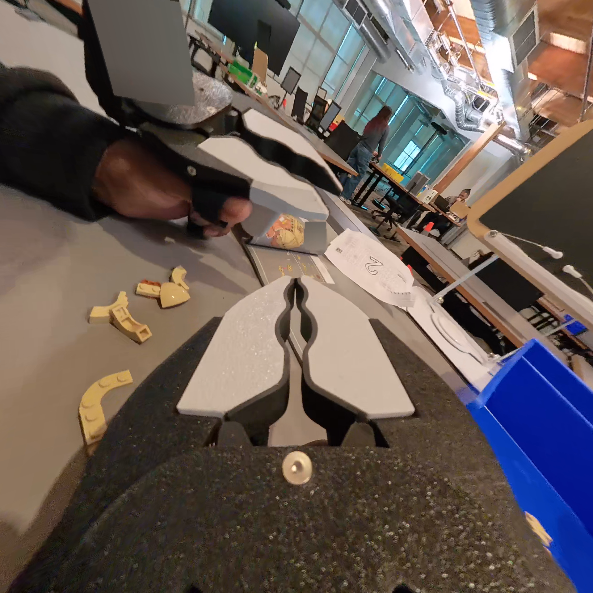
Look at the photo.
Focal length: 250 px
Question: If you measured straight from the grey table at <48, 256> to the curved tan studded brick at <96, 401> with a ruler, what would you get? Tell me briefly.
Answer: Roughly 110 millimetres.

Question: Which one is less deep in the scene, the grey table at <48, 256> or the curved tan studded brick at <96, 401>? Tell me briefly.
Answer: The curved tan studded brick is closest.

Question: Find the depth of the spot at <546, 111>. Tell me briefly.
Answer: About 4620 millimetres from the camera.

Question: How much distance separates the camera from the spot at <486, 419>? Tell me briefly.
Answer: Roughly 312 millimetres.

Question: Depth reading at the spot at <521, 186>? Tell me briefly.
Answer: Its depth is about 426 millimetres.

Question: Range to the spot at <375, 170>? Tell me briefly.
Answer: About 4394 millimetres.

